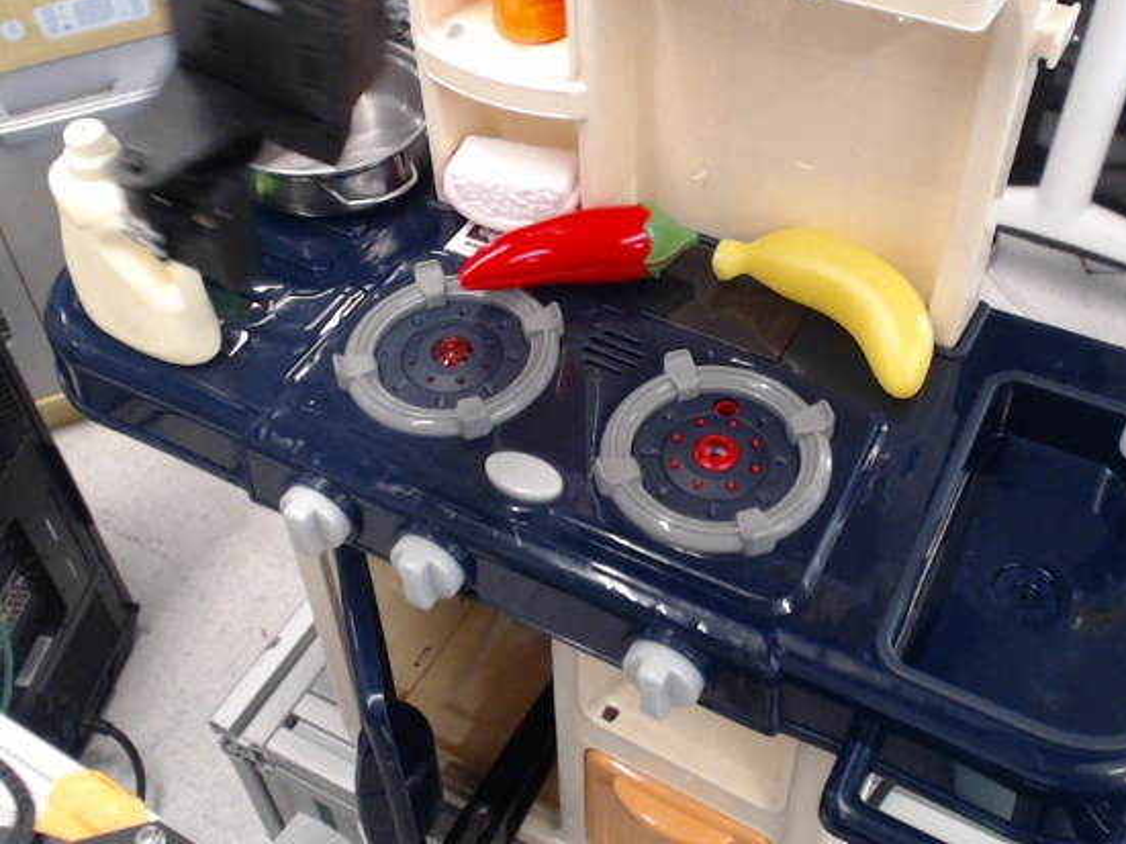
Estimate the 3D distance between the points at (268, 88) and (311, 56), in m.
0.020
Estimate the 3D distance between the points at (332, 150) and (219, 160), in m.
0.066
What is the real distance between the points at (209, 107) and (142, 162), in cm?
2.3
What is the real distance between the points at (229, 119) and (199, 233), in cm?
3.5
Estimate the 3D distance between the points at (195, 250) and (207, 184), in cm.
4.1
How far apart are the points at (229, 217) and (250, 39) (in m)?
0.045
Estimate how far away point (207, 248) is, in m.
0.337
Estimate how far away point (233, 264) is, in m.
0.329
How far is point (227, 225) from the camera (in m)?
0.313
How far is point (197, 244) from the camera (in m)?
0.337
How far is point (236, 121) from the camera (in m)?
0.298
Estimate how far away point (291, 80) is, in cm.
30.0
